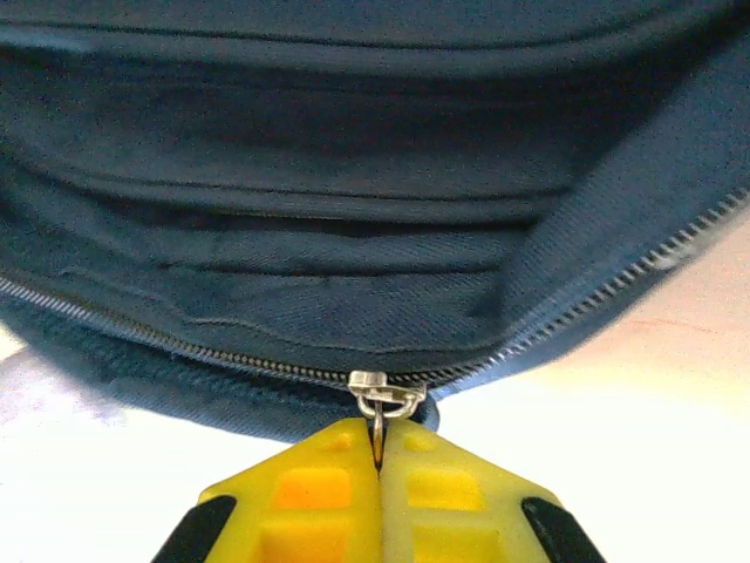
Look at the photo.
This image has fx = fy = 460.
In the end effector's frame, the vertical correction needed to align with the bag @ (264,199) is 28mm up.
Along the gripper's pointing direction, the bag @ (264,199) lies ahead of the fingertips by 77mm.
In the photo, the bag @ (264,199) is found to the left of the gripper.
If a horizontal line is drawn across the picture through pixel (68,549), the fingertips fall above it.
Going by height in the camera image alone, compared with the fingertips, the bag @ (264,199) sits higher.
